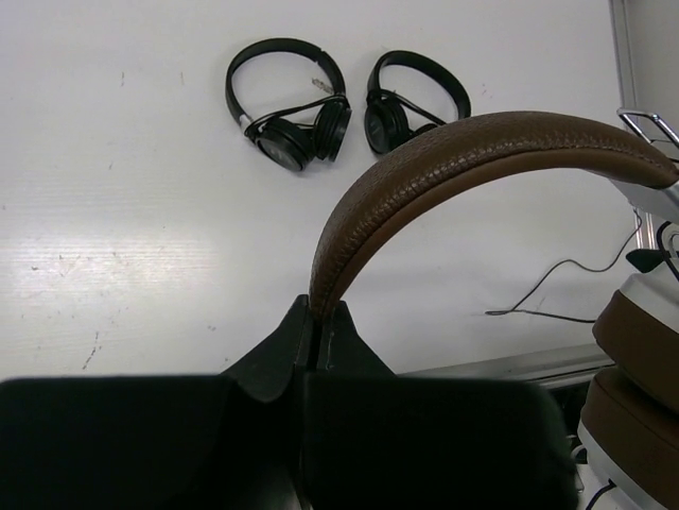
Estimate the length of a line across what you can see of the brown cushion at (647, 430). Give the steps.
Actual size ≈ 2.8 cm
Edges: (617, 463), (666, 410)
Size in pixels = √((666 − 617)² + (463 − 410)²) = 72 px
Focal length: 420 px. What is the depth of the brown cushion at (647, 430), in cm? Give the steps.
Distance from the camera = focal length × actual size / size in pixels = 420 × 2.8 / 72 = 16.3 cm
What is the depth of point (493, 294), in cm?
61.0
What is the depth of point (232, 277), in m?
0.492
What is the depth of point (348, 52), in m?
0.566
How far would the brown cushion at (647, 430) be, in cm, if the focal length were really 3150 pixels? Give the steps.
Distance from the camera = focal length × actual size / size in pixels = 3150 × 2.8 / 72 = 122.5 cm
